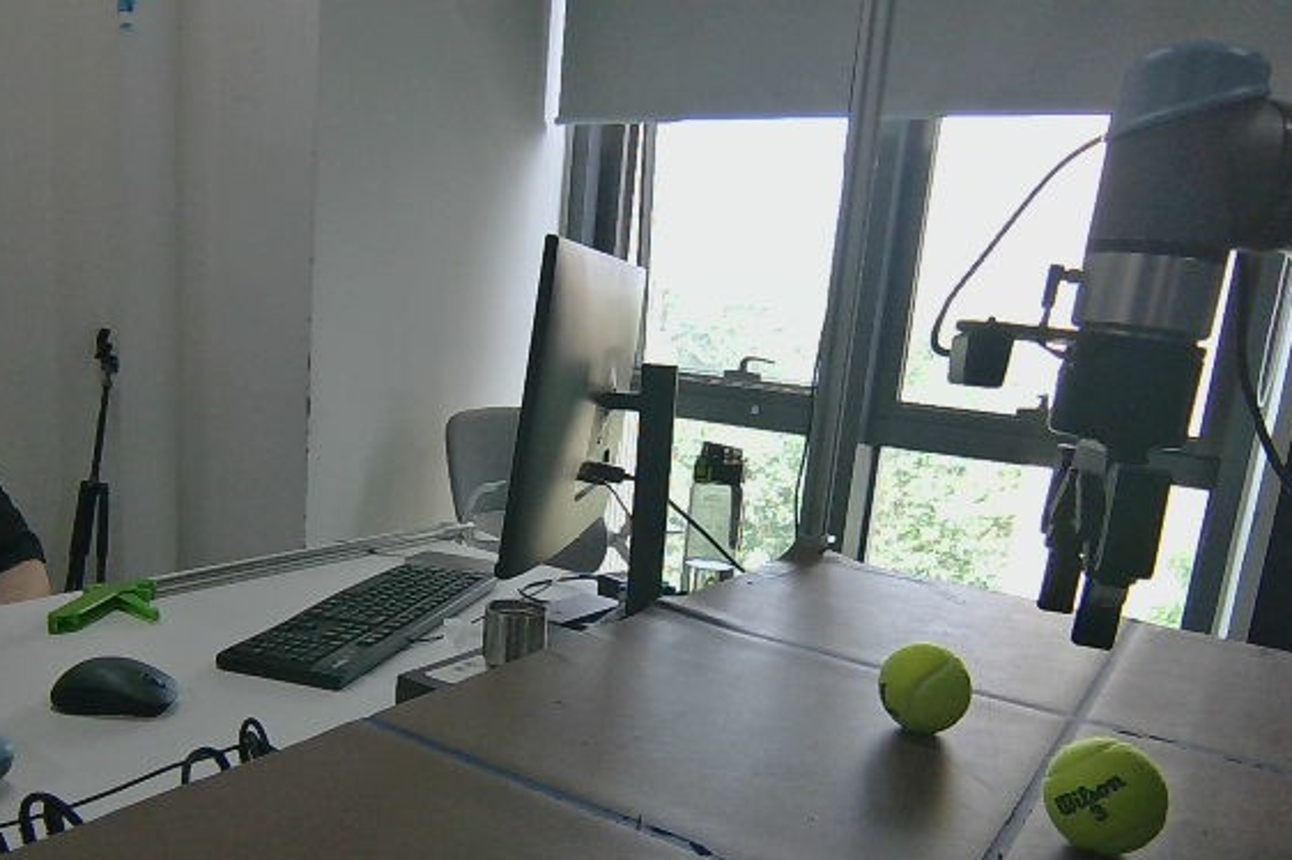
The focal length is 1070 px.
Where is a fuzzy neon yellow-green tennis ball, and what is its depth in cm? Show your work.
Position in the image: (1106, 794)
Edges: (1105, 736), (1105, 854)
Size in the image = 854 - 736 = 118 px
True size ≈ 6.7 cm
Depth = focal length · true size / size in the image = 1070 · 6.7 / 118 = 60.8 cm
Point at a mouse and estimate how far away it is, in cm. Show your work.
Position in the image: (109, 684)
Edges: (113, 656), (113, 716)
Size in the image = 716 - 656 = 60 px
True size ≈ 5.6 cm
Depth = focal length · true size / size in the image = 1070 · 5.6 / 60 = 99.9 cm
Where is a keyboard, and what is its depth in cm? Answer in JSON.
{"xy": [339, 638], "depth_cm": 115.7}
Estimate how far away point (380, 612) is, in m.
1.265
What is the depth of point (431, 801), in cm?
62.9
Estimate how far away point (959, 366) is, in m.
0.599
